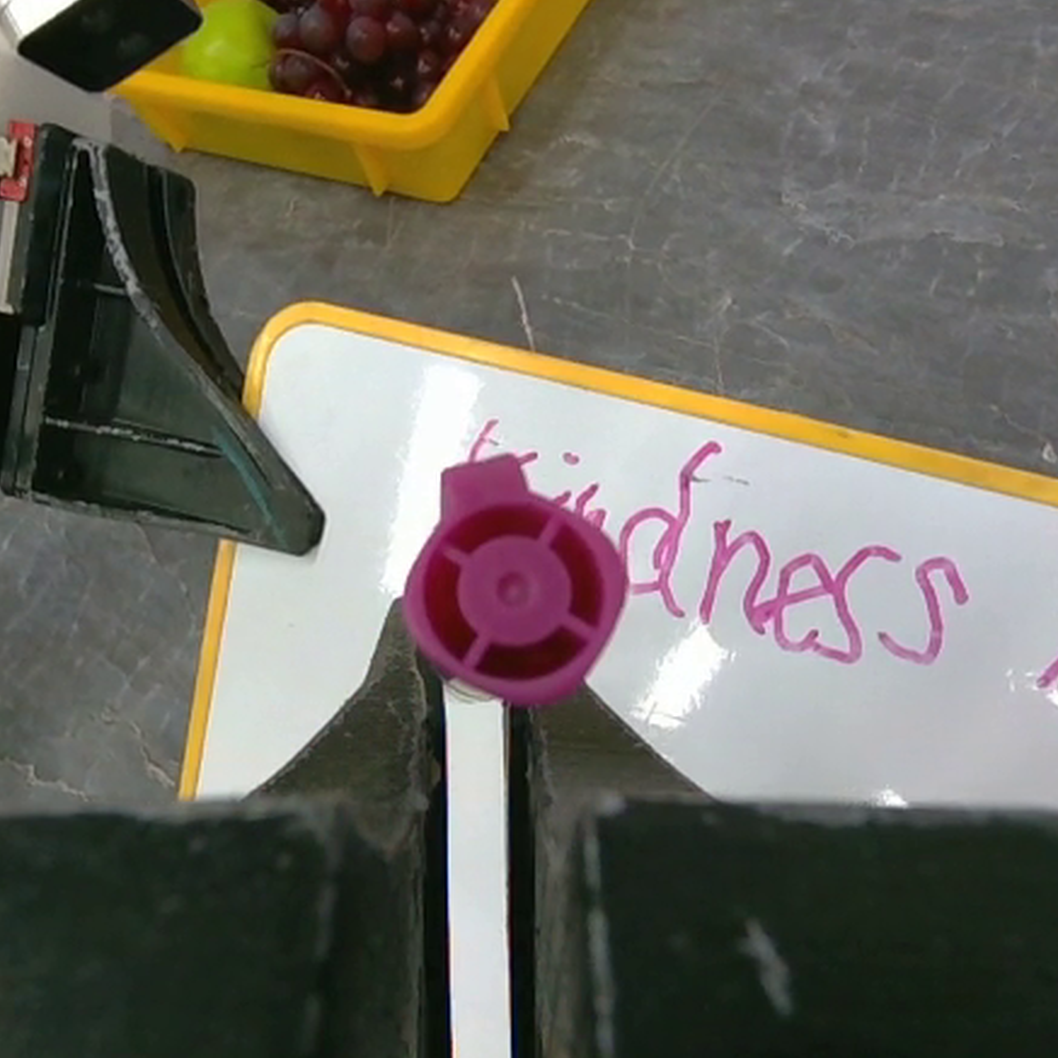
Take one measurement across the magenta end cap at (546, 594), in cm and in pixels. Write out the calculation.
Actual size ≈ 1.7 cm
Endpoints: (427, 545), (615, 623)
Size in the image = sqrt((615 - 427)^2 + (623 - 545)^2) = 204 px
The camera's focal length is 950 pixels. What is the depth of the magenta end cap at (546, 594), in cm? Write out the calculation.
Distance from the camera = focal length * actual size / size in the image = 950 * 1.7 / 204 = 7.9 cm
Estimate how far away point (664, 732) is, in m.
0.236
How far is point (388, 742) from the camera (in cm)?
9.3
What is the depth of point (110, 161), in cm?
24.9
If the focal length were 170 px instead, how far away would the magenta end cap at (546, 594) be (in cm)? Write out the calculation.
Distance from the camera = focal length * actual size / size in the image = 170 * 1.7 / 204 = 1.4 cm
